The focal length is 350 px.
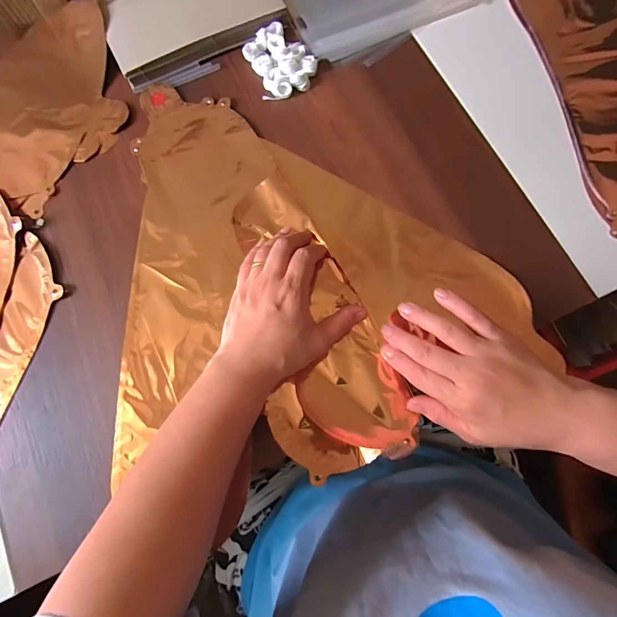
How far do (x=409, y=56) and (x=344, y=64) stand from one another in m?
0.074

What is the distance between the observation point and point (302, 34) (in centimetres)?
40.1

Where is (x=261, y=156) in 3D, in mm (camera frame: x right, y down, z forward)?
(-50, -161, 366)

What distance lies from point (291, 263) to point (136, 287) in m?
0.158

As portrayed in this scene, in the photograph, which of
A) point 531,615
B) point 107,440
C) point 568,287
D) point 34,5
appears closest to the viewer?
point 531,615

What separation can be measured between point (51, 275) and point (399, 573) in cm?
39.4

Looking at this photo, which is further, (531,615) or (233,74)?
(233,74)

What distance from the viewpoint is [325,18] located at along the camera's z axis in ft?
1.366

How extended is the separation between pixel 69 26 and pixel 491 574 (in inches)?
26.36

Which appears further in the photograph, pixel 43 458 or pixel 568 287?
pixel 568 287

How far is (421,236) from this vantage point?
347 mm

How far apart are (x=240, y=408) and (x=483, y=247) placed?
0.276 metres

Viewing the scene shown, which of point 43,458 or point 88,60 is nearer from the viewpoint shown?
point 43,458

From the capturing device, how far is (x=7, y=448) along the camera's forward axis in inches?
11.79

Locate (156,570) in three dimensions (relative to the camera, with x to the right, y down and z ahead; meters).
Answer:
(-0.090, 0.156, 0.205)

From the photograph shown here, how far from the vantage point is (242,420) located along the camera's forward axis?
26.7cm

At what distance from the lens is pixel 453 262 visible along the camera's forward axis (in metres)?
0.339

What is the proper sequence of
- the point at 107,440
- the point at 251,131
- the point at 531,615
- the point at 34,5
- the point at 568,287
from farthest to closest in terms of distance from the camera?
1. the point at 34,5
2. the point at 251,131
3. the point at 568,287
4. the point at 107,440
5. the point at 531,615

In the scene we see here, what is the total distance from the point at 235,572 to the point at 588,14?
31.46 inches

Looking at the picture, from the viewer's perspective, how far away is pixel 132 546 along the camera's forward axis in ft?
0.660

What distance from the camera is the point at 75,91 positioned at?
0.394 metres

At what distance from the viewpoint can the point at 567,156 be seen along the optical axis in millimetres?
372

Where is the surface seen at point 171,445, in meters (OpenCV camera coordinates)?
(-0.094, 0.094, 0.237)
